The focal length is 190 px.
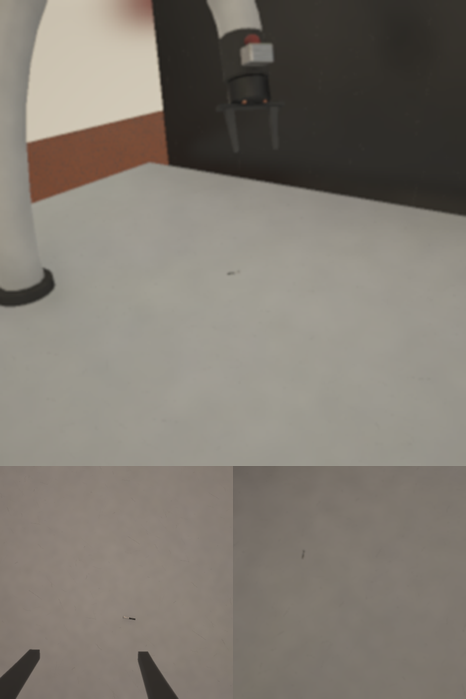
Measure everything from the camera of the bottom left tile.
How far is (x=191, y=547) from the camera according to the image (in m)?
0.352

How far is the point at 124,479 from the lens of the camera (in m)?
0.371

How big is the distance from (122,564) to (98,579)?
4.9 cm

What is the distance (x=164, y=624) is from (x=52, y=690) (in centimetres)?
20.0

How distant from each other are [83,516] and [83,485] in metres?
0.068

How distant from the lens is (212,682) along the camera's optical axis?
0.299 metres

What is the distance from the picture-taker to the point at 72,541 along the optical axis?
1.074 ft

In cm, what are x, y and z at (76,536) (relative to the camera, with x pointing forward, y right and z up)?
(33.1, -7.2, 8.3)

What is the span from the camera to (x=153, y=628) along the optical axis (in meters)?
0.308

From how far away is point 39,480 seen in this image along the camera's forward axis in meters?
0.349

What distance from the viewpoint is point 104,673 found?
0.283m

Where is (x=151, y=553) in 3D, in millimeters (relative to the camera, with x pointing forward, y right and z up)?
(340, 63, 51)

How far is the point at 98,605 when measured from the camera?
30.6cm

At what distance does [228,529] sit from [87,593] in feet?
0.972

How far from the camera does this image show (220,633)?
320 millimetres

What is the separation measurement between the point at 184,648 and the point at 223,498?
0.306 m

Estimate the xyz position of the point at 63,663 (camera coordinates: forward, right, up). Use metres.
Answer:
(0.279, -0.080, -0.124)
